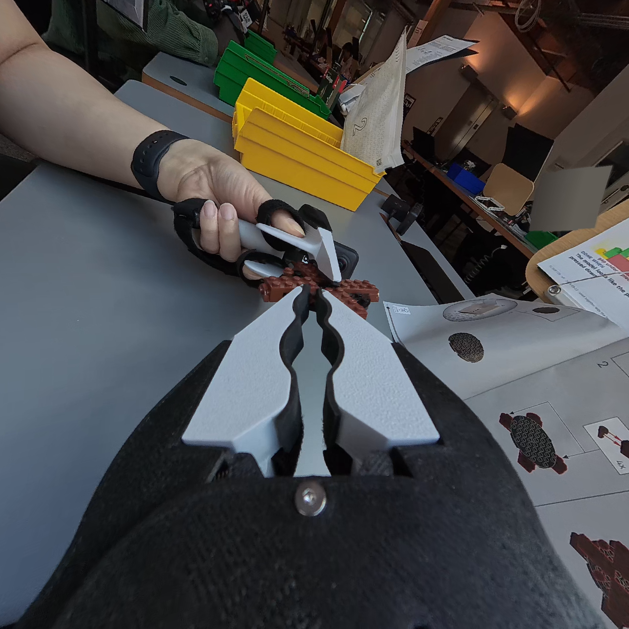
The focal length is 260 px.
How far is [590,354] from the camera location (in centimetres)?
24.4

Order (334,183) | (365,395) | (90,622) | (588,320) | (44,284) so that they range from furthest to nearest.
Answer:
(334,183), (588,320), (44,284), (365,395), (90,622)

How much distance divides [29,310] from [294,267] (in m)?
0.19

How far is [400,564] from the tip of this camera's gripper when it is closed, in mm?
124

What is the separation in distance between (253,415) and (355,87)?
1.40 meters

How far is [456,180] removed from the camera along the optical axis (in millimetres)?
2192

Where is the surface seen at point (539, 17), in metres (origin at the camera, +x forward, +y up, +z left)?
(4.029, 4.528, -3.438)

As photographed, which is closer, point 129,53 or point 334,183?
point 334,183

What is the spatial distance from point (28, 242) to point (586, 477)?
49.6cm

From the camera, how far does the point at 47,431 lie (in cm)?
14.9

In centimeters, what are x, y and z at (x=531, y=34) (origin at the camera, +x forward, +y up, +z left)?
(451.9, 480.0, -372.2)

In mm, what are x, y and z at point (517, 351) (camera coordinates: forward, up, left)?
(271, -38, -209)

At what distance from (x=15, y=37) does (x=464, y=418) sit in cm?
44.1

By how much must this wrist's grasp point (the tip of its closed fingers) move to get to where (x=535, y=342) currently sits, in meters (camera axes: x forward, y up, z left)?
(0.112, -0.041, -0.224)

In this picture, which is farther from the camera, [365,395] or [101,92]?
[101,92]

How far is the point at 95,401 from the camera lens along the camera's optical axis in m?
0.17

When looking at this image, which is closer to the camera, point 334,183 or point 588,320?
point 588,320

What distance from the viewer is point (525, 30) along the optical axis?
4151mm

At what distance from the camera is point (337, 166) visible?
516 mm

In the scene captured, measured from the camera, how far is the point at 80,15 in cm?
67.5

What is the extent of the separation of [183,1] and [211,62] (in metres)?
0.15

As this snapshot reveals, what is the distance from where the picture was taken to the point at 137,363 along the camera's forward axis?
7.63 inches

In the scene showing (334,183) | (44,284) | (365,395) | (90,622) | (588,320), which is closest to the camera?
(90,622)

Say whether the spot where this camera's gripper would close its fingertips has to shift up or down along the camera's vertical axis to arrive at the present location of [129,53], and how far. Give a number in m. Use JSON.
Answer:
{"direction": "up", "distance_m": 0.711}

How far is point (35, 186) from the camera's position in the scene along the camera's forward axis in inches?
9.99

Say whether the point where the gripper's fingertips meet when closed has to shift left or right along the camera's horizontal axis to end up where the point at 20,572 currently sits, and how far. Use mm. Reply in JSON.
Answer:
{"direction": "left", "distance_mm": 128}

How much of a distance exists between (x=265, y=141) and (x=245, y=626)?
1.809 ft
